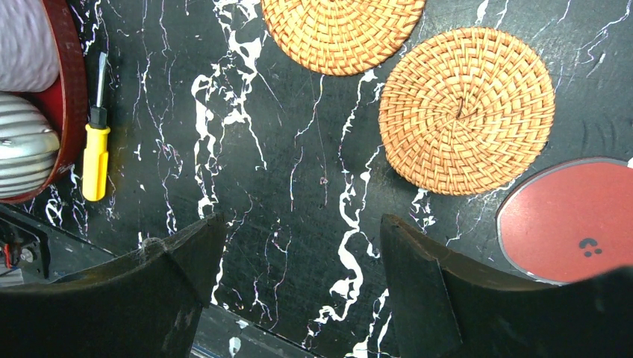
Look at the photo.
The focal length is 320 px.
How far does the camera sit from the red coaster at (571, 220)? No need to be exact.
Estimated at 19 centimeters.
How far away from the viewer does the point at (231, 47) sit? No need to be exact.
Roughly 24 centimeters.
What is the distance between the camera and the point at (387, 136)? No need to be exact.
Roughly 21 centimeters from the viewpoint.
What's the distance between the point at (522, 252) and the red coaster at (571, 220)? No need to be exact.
Best guess: 3 centimeters.
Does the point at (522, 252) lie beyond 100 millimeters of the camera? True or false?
True
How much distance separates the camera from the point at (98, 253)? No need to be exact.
Maybe 37 centimeters.
